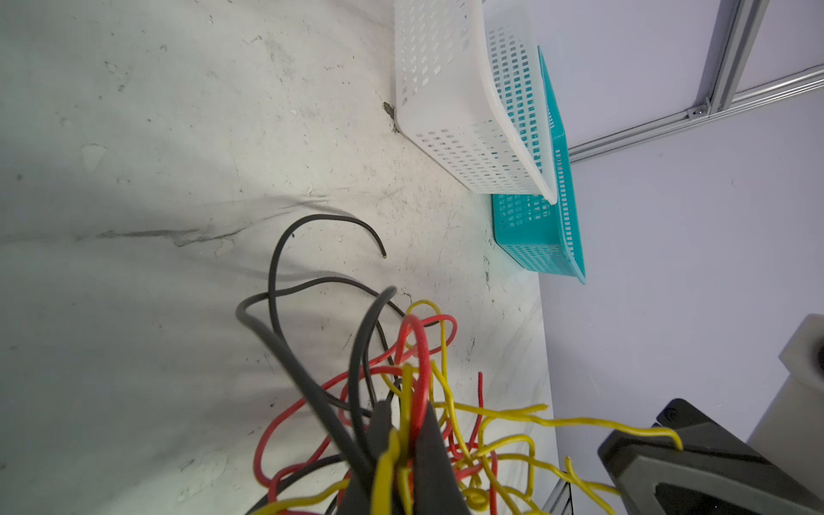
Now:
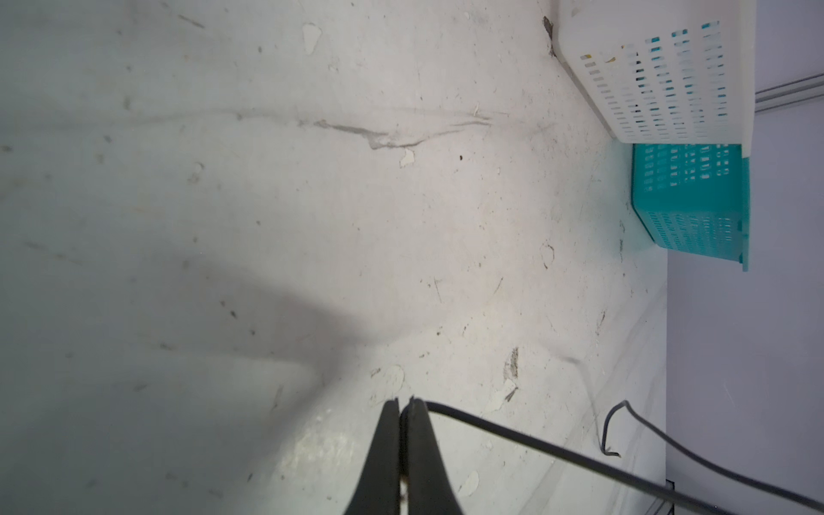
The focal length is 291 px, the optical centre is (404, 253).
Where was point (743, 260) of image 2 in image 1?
[578, 276]
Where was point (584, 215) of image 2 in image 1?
[443, 259]
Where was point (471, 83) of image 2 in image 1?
[302, 169]
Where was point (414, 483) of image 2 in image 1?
on the gripper
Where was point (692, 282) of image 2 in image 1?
[559, 294]
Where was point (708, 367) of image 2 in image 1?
[578, 364]
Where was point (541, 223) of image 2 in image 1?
[394, 275]
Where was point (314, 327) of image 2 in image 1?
[98, 437]
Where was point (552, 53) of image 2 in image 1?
[396, 130]
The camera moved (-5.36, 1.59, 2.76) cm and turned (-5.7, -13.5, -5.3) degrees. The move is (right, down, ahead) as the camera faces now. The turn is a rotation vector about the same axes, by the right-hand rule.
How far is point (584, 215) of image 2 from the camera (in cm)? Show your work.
Match in image 1: (443, 259)
Lens distortion: small
Without the rotation = (443, 259) rotated by (5.7, 13.5, 5.3) degrees = (517, 237)
Shift in x = 517 − 584 = -67 px
Pixels from centre = 517 − 404 = 113 px
Depth = (focal length × move right − pixels from centre × move ahead) / shift = (291 × (-5.36) − 113 × 2.76) / (-67) = (-1559.76 − 311.88) / (-67) = -1871.64 / (-67) = 27.9 cm
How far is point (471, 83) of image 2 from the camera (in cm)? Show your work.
Match in image 1: (302, 169)
Lens distortion: small, but non-square pixels can throw off triangulation
Depth by eye ≈ 16.6 cm
